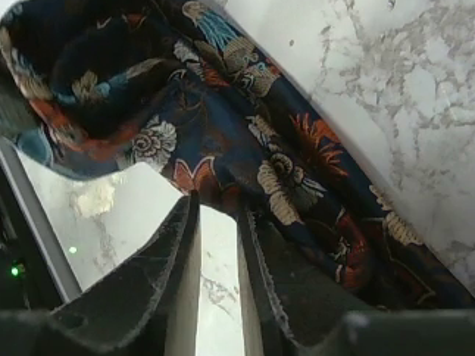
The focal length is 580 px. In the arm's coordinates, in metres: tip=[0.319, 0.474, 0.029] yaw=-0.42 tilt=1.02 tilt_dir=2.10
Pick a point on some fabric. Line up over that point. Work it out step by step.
Fabric: at (133, 72)
Spot straight below the gripper: (273, 190)
Gap right in the image ≈ -0.028 m
Gap up in the image ≈ 0.033 m
Image right, in the arm's axes = (cos(yaw), sin(yaw)) = (cos(-0.42), sin(-0.42)) = (0.913, -0.408)
Image up, in the arm's axes = (-sin(yaw), cos(yaw)) = (0.408, 0.913)
Move = gap right × image right + gap up × image up = -0.028 × (0.913, -0.408) + 0.033 × (0.408, 0.913) = (-0.012, 0.042) m
Goal = tip + move = (0.319, 0.474) + (-0.012, 0.042) = (0.307, 0.516) m
Length of the move = √((-0.012)² + 0.042²) = 0.044 m
Lined up already (within 0.02 m)? 0.044 ≥ 0.02, so no
